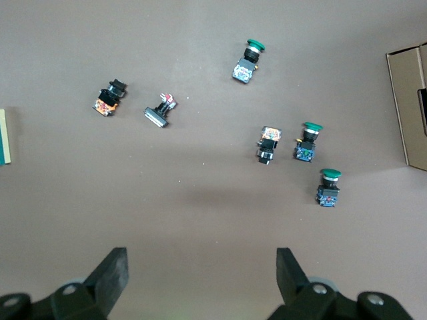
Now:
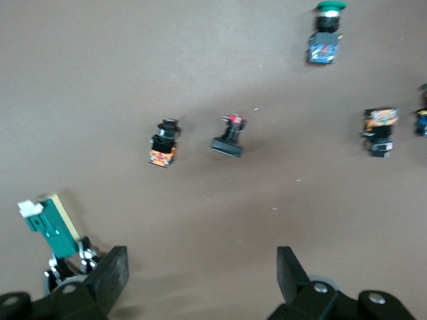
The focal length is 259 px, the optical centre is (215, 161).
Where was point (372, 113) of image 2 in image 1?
[265, 128]
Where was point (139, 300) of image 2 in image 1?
[41, 229]
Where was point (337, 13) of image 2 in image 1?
[258, 51]
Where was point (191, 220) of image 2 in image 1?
[111, 169]
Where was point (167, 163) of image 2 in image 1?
[107, 113]
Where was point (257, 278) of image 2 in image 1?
[149, 237]
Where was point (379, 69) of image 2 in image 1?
[279, 100]
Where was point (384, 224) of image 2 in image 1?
[257, 220]
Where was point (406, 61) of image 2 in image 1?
[298, 101]
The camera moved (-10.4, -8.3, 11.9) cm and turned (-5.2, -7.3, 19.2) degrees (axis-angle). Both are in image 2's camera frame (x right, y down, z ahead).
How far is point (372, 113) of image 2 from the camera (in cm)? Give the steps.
Same point in image 1: (265, 128)
Lens distortion: small
With the camera's turn undone = (265, 128) rotated by (5.2, 7.3, -19.2) degrees = (282, 82)
Shift in x = 282 - 372 = -90 px
Pixels from centre = 282 - 215 = 67 px
Depth = (focal length * move right - pixels from centre * move ahead) / shift = (259 * (-10.4) - 67 * 11.9) / (-90) = (-2693.6 - 797.3) / (-90) = -3490.9 / (-90) = 38.8 cm
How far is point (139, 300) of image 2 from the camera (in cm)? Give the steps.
Same point in image 1: (41, 229)
Lens distortion: small
With the camera's turn undone = (41, 229) rotated by (5.2, 7.3, -19.2) degrees = (113, 244)
Shift in y = 244 - 300 = -56 px
Pixels from centre = 244 - 161 = 83 px
Depth = (focal length * move down - pixels from centre * move ahead) / shift = (259 * (-8.3) - 83 * 11.9) / (-56) = (-2149.7 - 987.7) / (-56) = -3137.4 / (-56) = 56.0 cm
